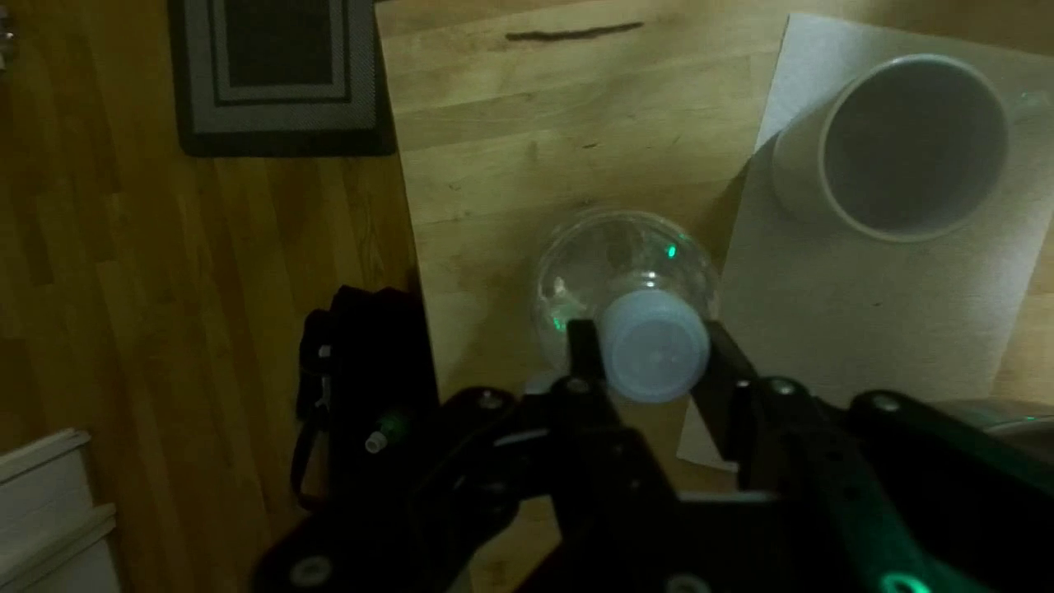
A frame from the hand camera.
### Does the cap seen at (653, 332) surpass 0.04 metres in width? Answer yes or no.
no

